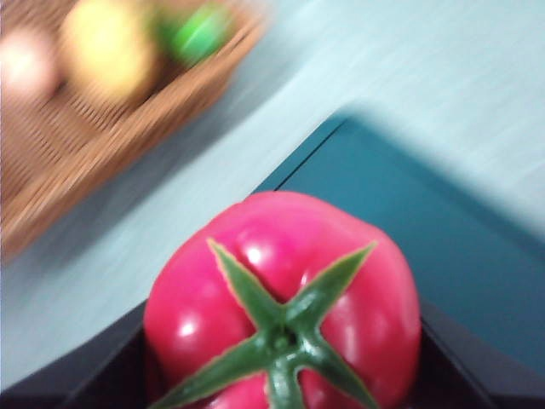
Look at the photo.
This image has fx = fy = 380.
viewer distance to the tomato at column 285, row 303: 7.9cm.
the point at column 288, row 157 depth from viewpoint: 30.9cm.
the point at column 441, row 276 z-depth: 26.9cm.
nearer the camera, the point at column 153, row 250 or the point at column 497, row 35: The point at column 153, row 250.
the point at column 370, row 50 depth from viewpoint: 36.6cm.
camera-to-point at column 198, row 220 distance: 29.4cm.
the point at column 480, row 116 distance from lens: 33.2cm.
